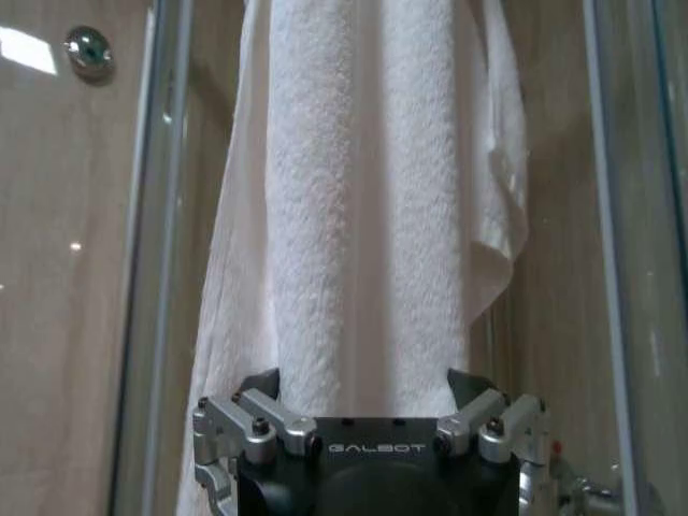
I'd like the distance from the camera to the surface at (x=160, y=466). [cm] Answer: The depth is 41 centimeters.
How far is the surface at (x=43, y=442) away from the surface at (x=14, y=378)? [cm] Answer: Looks like 11 centimeters.
What's the range from the camera to the surface at (x=215, y=175)? [cm] Answer: It's 94 centimeters away.
Checking: how far is the surface at (x=43, y=442) from my camera right now? [cm] Answer: 71 centimeters, roughly.
Give me the direct distance from the surface at (x=215, y=175) to the surface at (x=588, y=231). [cm] Answer: It comes to 90 centimeters.
Give an estimate of the distance between the surface at (x=160, y=466) and the surface at (x=26, y=148). [cm] Answer: Roughly 69 centimeters.
Depth of the surface at (x=26, y=148) from the viewer? [cm] Answer: 75 centimeters from the camera.
Find the distance between the surface at (x=14, y=378) and the camera. [cm] Answer: Looks like 70 centimeters.
